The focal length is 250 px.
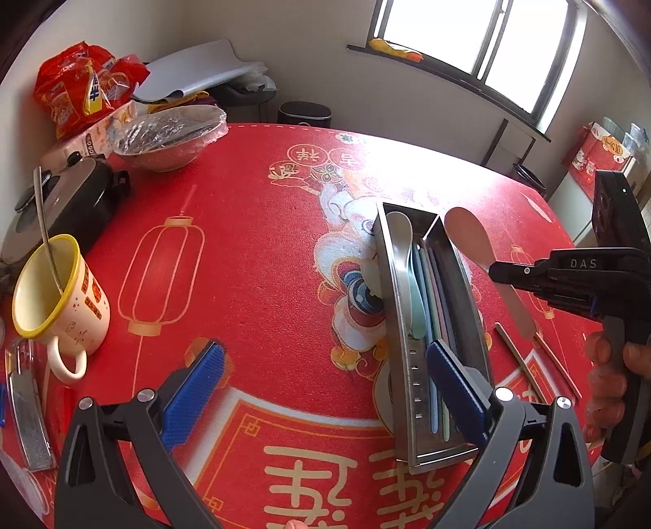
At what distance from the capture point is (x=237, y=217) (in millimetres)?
290

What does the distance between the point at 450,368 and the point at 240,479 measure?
0.171m

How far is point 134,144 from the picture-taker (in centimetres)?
25.1

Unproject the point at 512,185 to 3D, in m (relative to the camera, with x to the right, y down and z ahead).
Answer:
(0.574, -0.259, 0.568)

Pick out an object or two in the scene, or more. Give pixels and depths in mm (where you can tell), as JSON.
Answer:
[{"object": "light blue-green spoon", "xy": [417, 309], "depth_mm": 232}, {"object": "yellow-rimmed enamel mug", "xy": [57, 301]}, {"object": "pale grey spoon", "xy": [401, 248], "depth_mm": 268}]

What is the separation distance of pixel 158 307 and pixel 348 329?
0.613 feet

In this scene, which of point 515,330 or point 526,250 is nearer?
point 515,330

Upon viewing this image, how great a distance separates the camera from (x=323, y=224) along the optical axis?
0.305 m

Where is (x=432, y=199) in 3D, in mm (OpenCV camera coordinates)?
(188, -123, 392)

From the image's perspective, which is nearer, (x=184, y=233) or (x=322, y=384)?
(x=322, y=384)

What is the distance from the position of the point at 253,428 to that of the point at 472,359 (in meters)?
0.206

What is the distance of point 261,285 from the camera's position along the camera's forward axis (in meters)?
0.241

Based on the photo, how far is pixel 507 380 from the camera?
0.213 metres

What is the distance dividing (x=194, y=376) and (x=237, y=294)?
0.150 meters

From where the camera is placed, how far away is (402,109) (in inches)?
41.29

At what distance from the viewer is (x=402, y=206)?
292 millimetres

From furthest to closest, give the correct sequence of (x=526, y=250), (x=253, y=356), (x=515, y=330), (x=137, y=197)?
(x=526, y=250) → (x=137, y=197) → (x=515, y=330) → (x=253, y=356)

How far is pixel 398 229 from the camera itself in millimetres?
279
